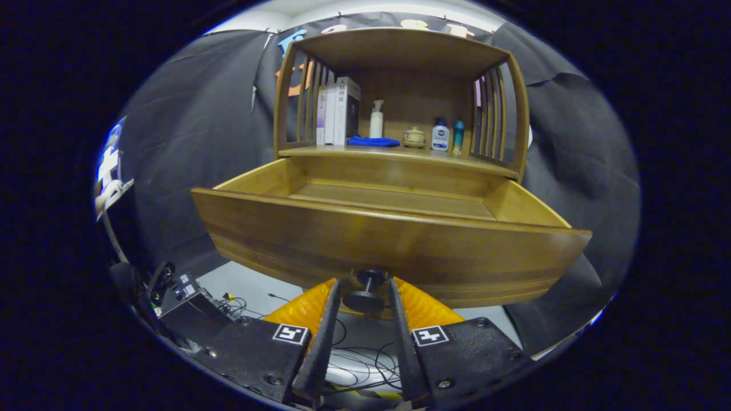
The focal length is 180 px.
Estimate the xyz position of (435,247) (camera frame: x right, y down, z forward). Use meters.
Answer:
(0.050, 0.035, 0.133)

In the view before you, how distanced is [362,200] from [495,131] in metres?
0.423

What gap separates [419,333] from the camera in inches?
2.46

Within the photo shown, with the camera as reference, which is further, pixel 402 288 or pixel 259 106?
pixel 259 106

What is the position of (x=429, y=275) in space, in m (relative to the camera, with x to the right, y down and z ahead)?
(0.052, 0.069, 0.147)

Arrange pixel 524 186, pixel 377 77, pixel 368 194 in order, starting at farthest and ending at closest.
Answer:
pixel 524 186
pixel 377 77
pixel 368 194

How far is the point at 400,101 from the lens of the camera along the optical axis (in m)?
0.559

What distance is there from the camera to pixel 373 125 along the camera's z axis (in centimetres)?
58.0

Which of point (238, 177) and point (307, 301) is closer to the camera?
point (307, 301)

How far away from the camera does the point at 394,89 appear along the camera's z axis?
0.539m

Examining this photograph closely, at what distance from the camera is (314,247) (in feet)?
0.491

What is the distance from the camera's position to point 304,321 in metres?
0.076

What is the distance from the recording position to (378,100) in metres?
0.544

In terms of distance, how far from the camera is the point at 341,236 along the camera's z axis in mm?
140

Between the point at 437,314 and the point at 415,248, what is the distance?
0.208 feet

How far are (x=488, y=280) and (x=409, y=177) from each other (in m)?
0.335

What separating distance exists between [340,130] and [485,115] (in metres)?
0.456
